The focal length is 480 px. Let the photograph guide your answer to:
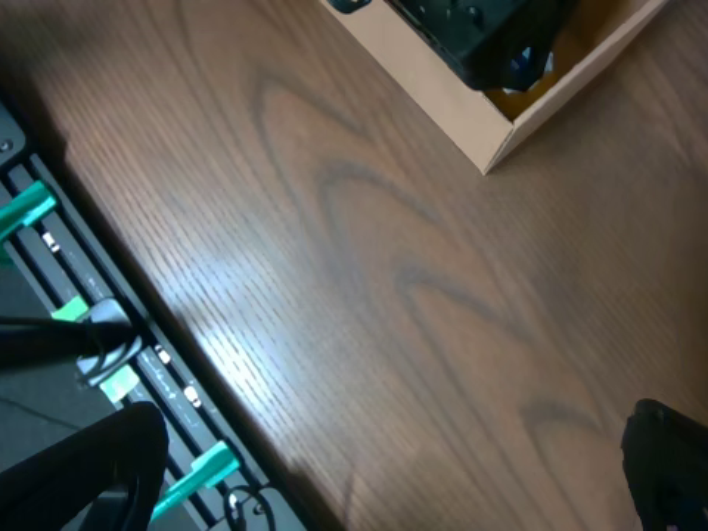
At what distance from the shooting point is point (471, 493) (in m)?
0.34

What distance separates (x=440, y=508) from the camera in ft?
1.13

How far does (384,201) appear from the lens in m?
0.36

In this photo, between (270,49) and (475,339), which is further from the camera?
(270,49)

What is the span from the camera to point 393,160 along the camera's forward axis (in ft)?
1.20

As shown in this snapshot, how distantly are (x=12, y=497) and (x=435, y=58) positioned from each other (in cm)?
26.8

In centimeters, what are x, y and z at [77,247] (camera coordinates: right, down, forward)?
(-20.2, -1.4, 36.4)

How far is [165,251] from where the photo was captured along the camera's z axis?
378 mm

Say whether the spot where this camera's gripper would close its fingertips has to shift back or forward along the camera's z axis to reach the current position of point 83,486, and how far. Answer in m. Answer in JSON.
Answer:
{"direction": "back", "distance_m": 0.018}

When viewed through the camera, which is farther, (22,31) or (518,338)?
(22,31)

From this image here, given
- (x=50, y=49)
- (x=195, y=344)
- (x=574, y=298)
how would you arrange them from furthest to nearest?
1. (x=50, y=49)
2. (x=195, y=344)
3. (x=574, y=298)

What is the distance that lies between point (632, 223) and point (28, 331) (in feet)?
1.32

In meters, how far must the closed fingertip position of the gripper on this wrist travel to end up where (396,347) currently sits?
0.26

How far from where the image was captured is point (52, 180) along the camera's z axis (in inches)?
14.54

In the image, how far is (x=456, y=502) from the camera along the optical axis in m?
0.34

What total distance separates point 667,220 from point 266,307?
0.31 m

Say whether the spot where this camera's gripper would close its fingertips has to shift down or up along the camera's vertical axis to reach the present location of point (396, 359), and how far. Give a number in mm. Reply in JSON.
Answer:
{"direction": "down", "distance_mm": 35}

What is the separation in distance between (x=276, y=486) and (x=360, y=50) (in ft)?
1.09

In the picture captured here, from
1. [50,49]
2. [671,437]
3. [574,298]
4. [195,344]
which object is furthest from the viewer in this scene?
[50,49]

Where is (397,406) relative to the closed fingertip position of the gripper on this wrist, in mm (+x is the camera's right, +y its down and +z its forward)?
(26, 69, 258)

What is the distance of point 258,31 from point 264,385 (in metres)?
0.28

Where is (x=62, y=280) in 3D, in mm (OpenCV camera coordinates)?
(-212, 11, 363)

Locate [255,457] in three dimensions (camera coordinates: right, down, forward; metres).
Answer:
(-0.069, 0.136, 0.344)

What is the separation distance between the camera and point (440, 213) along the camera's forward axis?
0.36m

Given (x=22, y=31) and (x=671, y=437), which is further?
(x=22, y=31)

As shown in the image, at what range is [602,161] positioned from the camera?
352 millimetres

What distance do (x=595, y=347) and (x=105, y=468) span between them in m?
0.34
